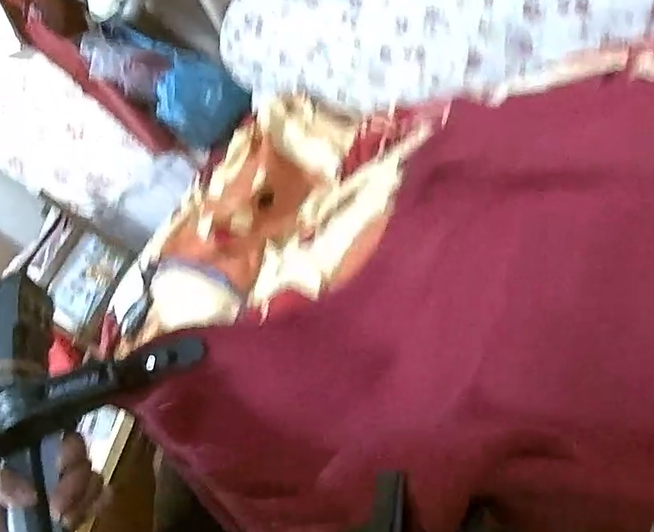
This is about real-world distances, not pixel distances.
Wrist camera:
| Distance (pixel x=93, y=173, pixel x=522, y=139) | 65.0 inches |
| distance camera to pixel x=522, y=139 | 15.5 inches |
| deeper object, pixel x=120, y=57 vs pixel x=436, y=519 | Pixel x=120, y=57 |
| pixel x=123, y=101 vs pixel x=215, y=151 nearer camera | Pixel x=123, y=101 |
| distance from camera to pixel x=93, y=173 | 66.2 inches |
